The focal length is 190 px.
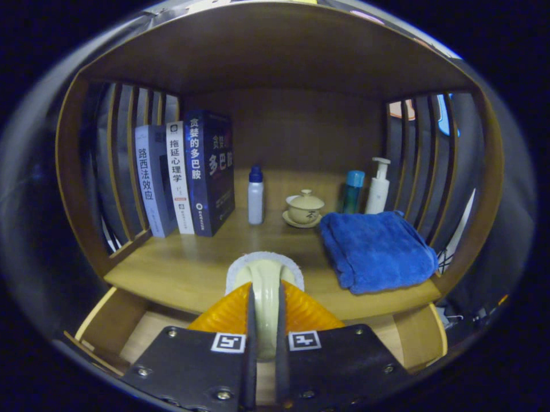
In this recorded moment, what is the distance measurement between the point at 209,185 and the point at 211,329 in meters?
0.29

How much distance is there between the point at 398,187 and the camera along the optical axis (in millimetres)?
353

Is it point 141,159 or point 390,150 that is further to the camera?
point 390,150

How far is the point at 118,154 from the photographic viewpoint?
1.395 feet

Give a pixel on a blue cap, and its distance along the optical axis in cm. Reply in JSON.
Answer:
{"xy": [255, 175], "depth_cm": 37.9}

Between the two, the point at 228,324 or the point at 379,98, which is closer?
the point at 228,324

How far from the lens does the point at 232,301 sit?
0.10 metres

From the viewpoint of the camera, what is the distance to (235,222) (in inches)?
16.28

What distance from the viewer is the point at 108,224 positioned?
19.37 inches

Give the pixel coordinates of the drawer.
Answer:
(110, 320)

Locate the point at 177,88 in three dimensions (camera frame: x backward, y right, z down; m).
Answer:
(-0.307, -0.220, -0.321)

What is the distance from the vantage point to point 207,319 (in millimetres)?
80

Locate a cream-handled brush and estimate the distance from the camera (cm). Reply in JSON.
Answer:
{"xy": [265, 274], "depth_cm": 13.9}

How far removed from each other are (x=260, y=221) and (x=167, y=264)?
0.22 meters

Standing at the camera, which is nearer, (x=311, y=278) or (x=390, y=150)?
(x=311, y=278)

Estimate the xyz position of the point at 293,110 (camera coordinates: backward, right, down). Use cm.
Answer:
(-39.7, 4.6, -26.5)

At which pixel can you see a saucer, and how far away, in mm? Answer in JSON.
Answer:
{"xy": [302, 226], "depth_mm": 385}

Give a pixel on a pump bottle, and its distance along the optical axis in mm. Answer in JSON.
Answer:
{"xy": [377, 186], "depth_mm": 375}

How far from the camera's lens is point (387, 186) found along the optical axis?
36.9 centimetres

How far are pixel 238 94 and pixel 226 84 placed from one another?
0.05 metres

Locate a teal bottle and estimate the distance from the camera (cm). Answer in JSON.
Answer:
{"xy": [353, 192], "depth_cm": 38.4}

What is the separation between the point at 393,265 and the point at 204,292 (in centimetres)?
25.6

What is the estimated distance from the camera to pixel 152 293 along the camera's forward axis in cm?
18.7
